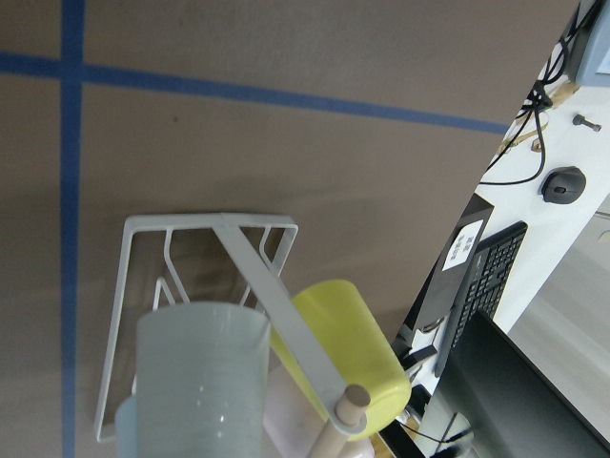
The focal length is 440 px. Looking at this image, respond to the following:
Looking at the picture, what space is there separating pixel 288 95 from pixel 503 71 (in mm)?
218

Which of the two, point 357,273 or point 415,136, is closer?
point 415,136

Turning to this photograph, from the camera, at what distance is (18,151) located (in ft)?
0.760

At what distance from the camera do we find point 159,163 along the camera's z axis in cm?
27.7

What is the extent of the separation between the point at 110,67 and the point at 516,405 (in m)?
0.609

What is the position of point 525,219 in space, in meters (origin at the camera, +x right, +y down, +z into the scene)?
(0.421, -0.015, 0.845)

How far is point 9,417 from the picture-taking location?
1.105 ft

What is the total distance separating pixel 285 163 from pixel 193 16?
12.2 cm

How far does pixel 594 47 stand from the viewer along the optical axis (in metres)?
0.564

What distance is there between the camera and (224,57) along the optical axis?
0.258 m

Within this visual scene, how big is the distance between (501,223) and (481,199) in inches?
8.45

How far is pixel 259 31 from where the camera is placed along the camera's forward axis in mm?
259

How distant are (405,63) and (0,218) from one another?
0.285m

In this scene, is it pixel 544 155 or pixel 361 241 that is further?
pixel 544 155

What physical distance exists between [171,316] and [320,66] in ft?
0.608

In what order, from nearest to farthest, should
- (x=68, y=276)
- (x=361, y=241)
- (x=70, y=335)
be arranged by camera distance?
(x=68, y=276), (x=70, y=335), (x=361, y=241)

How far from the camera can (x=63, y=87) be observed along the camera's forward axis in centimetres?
22.4

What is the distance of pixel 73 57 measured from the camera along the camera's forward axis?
0.219 meters

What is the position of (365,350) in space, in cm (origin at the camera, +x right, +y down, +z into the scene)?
(3.7, 7.6, 27.1)

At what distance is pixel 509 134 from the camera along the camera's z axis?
0.644m

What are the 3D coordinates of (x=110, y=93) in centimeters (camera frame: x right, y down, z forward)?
(-10.6, -7.2, 23.8)

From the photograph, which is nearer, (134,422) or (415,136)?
(134,422)

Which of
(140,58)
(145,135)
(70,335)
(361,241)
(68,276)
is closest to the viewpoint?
(140,58)
